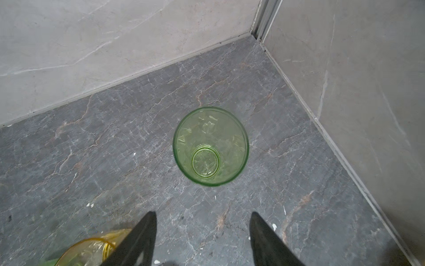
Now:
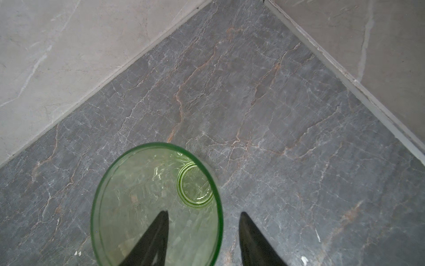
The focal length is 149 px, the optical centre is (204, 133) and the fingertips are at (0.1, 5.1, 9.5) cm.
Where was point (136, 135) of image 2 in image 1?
[161, 118]
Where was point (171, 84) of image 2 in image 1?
[195, 88]
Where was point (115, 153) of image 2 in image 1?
[141, 129]
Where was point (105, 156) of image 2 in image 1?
[131, 129]
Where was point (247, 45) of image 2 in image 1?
[252, 76]
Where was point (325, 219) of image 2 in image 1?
[290, 200]
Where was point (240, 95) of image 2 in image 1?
[243, 107]
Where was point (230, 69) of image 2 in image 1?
[239, 89]
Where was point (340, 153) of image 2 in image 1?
[303, 158]
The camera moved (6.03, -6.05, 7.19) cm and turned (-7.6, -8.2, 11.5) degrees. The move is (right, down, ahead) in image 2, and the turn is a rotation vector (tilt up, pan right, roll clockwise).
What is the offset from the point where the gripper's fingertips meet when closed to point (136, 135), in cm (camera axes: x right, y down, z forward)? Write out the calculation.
Same point in image 1: (161, 118)
Lens distortion: small
With the camera's turn undone = (161, 118) rotated by (7.6, 8.2, -11.5) degrees = (179, 105)
Disparity in x = 179 − 136 = 43 px
Pixels from centre = 179 − 204 = -25 px
Depth = (focal length × move right − pixels from centre × move ahead) / disparity = (149 × 6.03 − (-25) × 7.19) / 43 = (898.47 − (-179.75)) / 43 = 1078.22 / 43 = 25.1 cm
Right of the camera = (x − centre x) × depth / focal length = (136 − 204) × 25.1 / 149 = -11.5 cm
Down from the camera = (y − centre y) × depth / focal length = (135 − 133) × 25.1 / 149 = 0.3 cm
From the fingertips = (right, down, depth) − fingertips = (-11.5, 0.3, 25.1) − (0.1, 5.1, 9.5) = (-11.6, -4.8, 15.6) cm
Between the fingers? no
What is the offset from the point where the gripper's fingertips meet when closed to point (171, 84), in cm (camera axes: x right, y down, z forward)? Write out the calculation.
Same point in image 1: (195, 88)
Lens distortion: small
With the camera's turn undone = (195, 88) rotated by (7.6, 8.2, -11.5) degrees = (205, 66)
Disparity in x = 205 − 171 = 34 px
Pixels from centre = 205 − 204 = 1 px
Depth = (focal length × move right − pixels from centre × move ahead) / disparity = (149 × 6.03 − 1 × 7.19) / 34 = (898.47 − 7.19) / 34 = 891.28 / 34 = 26.2 cm
Right of the camera ≈ -5.9 cm
Down from the camera ≈ -8.0 cm
From the fingertips = (right, down, depth) − fingertips = (-5.9, -8.0, 26.2) − (0.1, 5.1, 9.5) = (-6.0, -13.1, 16.7) cm
Between the fingers? no
